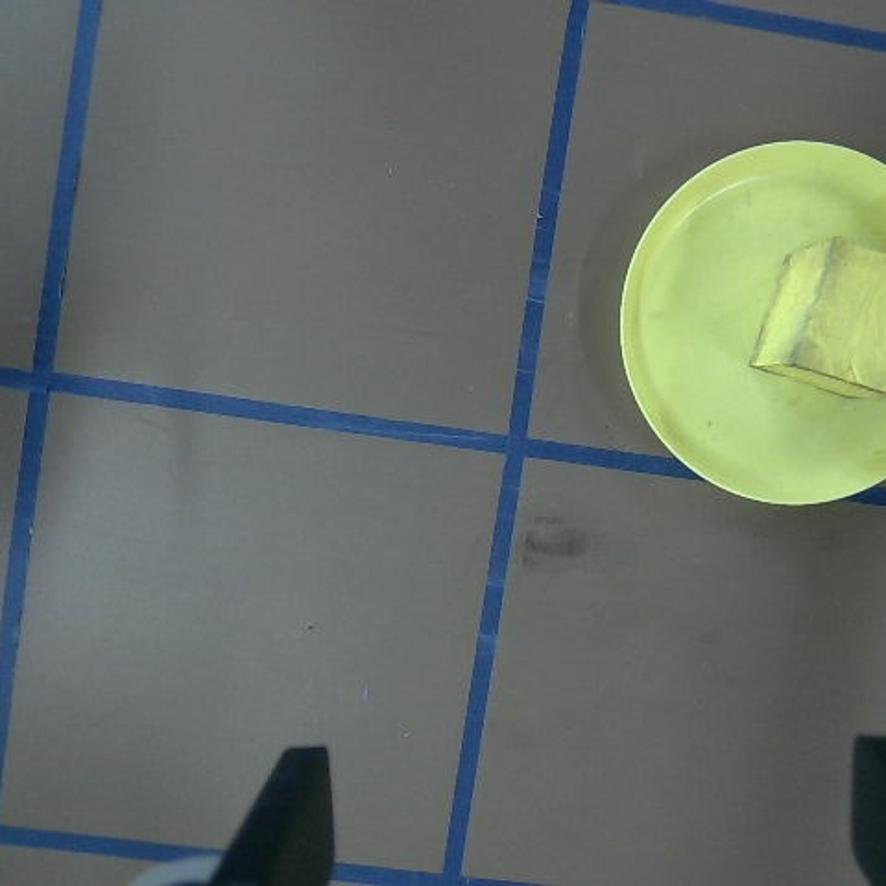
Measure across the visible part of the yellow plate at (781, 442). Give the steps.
Actual size ≈ 18.6 cm
Edge pixels: (796, 143), (796, 502)
Size in pixels = 502 - 143 = 359 px
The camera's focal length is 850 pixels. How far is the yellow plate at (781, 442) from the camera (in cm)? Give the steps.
Depth = focal length × actual size / size in pixels = 850 × 18.6 / 359 = 44.0 cm
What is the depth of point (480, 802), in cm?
45.9
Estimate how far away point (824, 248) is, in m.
0.40
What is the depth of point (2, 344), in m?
0.43
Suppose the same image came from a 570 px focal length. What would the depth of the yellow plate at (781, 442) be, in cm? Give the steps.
Depth = focal length × actual size / size in pixels = 570 × 18.6 / 359 = 29.5 cm
